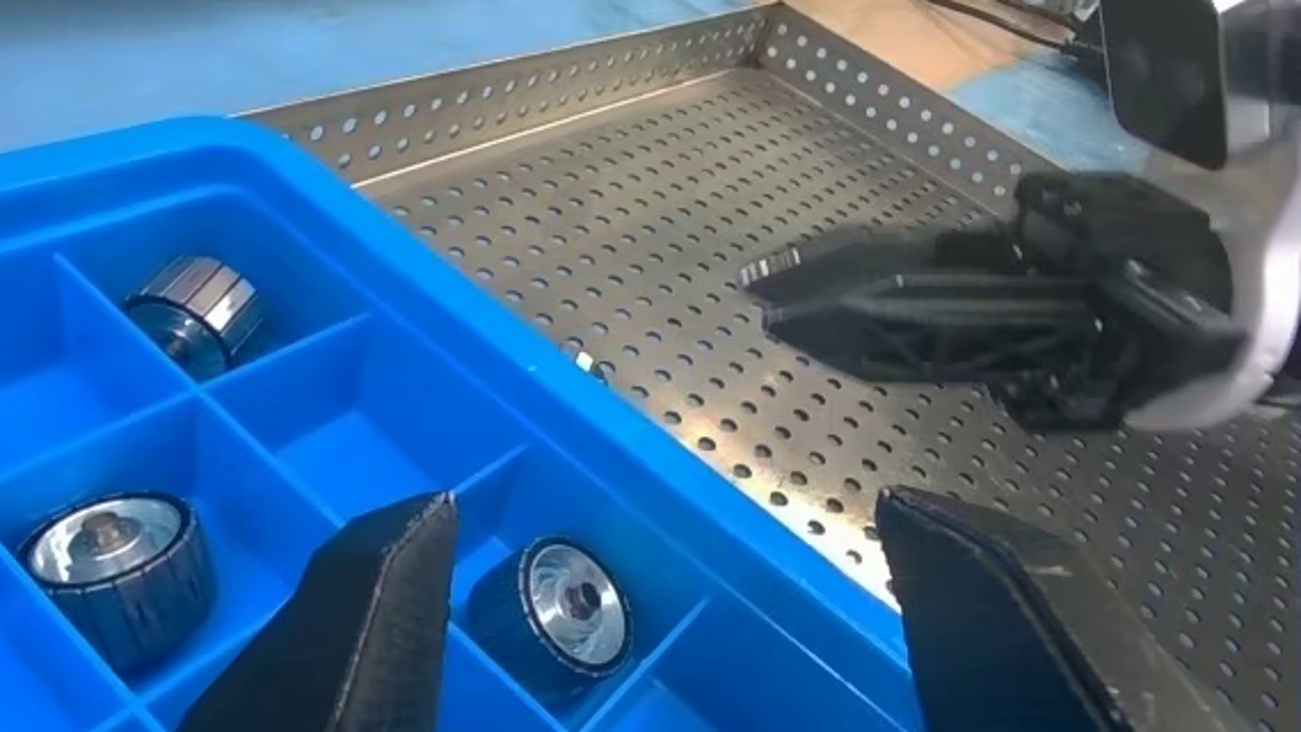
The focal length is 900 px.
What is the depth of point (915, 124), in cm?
53.4
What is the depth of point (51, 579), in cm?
17.4
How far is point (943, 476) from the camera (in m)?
0.324
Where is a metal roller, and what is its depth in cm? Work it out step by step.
Pixel: (124, 566)
Edge pixels: (80, 506), (190, 632)
Size in pixels = √((190 − 80)² + (632 − 506)²) = 167 px
Real size ≈ 3.5 cm
Depth = focal length × real size ÷ size in pixels = 900 × 3.5 ÷ 167 = 18.9 cm
